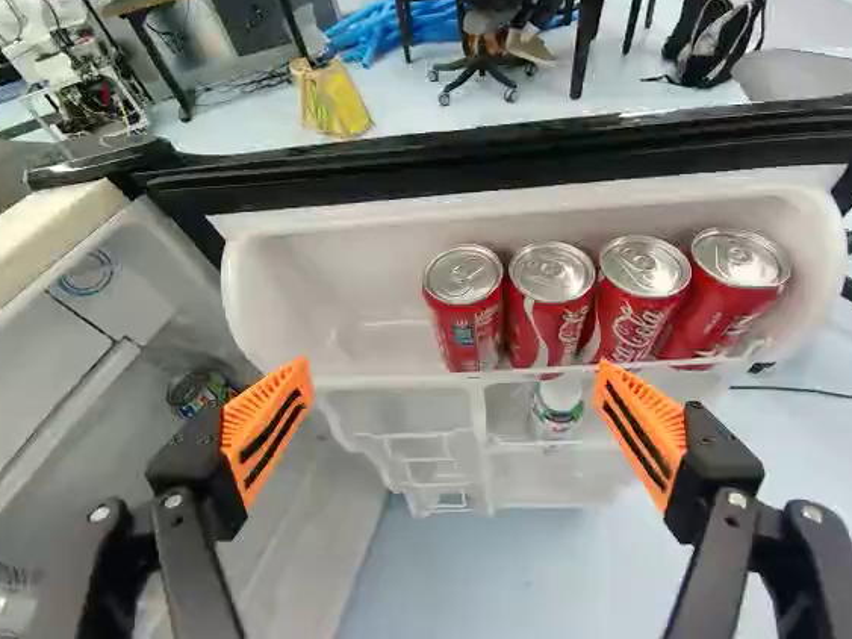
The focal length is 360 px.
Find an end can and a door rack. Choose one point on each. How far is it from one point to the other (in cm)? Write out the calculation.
End can: pixel (465, 311), depth ≈ 22.8 cm
Door rack: pixel (348, 320), depth ≈ 33.3 cm
Difference in the image plane ≈ 10.5 cm
Depth difference = 33.3 - 22.8 = 10.5 cm
Straight-line distance = sqrt(difference in the image plane^2 + depth difference^2) = sqrt(10.5^2 + 10.5^2) = 14.8 cm
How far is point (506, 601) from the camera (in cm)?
65.8
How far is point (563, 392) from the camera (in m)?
0.350
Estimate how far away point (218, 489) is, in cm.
11.2
